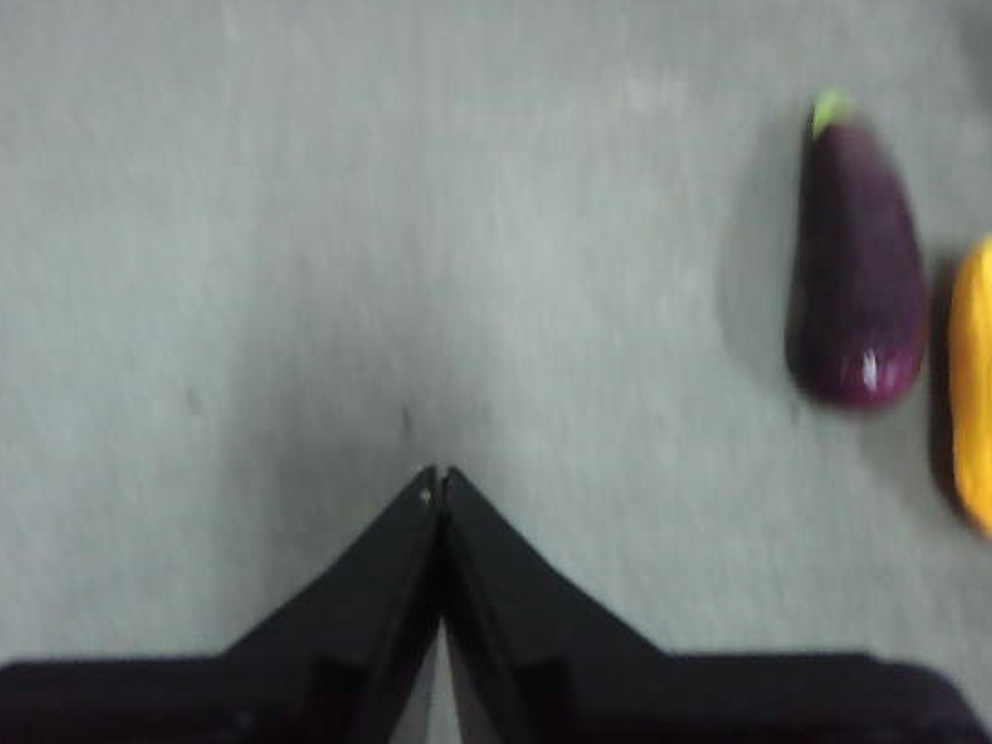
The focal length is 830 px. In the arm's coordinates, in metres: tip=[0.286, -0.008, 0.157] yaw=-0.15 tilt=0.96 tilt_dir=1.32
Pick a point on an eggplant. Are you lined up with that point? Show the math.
Eggplant: pixel (855, 264)
Where the gripper would land, going straight down: (374, 684)
Offset right in the image ≈ 0.181 m
Offset up in the image ≈ 0.153 m
Image right, in the arm's axes = (cos(yaw), sin(yaw)) = (cos(-0.15), sin(-0.15)) = (0.989, -0.149)
Image up, in the arm's axes = (-sin(yaw), cos(yaw)) = (0.149, 0.989)
Move = offset right × image right + offset up × image up = 0.181 × (0.989, -0.149) + 0.153 × (0.149, 0.989) = (0.202, 0.124) m
New position = tip + move = (0.286, -0.008) + (0.202, 0.124) = (0.488, 0.116) m
Distance to move = √(0.202² + 0.124²) = 0.237 m
Lined up (within 0.02 m)? 0.237 ≥ 0.02, so no
